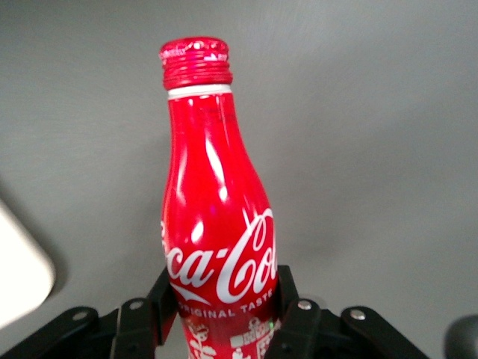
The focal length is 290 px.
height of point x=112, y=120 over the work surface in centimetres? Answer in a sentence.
It's 0.0 centimetres up.
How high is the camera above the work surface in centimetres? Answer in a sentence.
The camera is at 26.3 centimetres.
